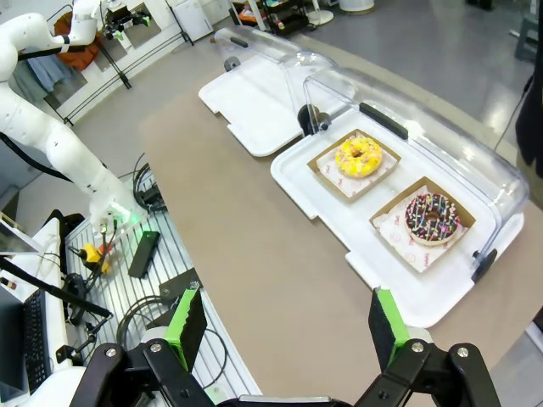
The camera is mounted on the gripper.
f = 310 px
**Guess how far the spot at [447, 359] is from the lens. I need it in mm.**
85 mm

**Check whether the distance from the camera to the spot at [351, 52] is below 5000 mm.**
Yes

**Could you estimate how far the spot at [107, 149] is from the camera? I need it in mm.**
2723 mm

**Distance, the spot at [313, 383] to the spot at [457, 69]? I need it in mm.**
2457 mm

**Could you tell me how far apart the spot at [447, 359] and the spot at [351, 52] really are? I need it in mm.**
2834 mm

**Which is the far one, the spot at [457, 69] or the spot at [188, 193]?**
The spot at [457, 69]

